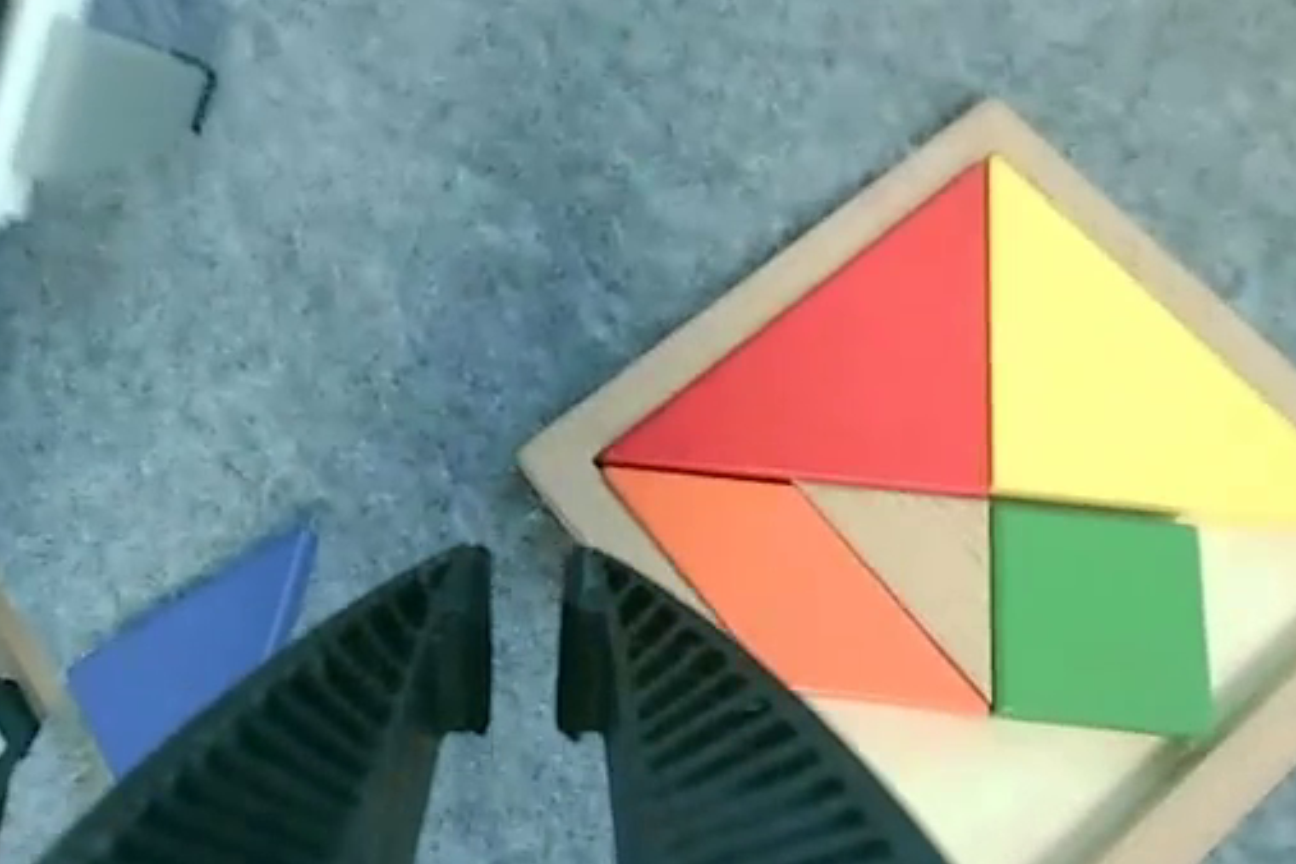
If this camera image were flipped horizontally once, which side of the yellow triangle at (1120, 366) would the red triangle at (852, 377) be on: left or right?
right
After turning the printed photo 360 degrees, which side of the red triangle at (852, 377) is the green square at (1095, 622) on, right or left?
right
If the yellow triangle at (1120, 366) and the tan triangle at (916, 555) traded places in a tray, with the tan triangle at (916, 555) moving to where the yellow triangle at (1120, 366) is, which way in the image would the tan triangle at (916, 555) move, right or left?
right
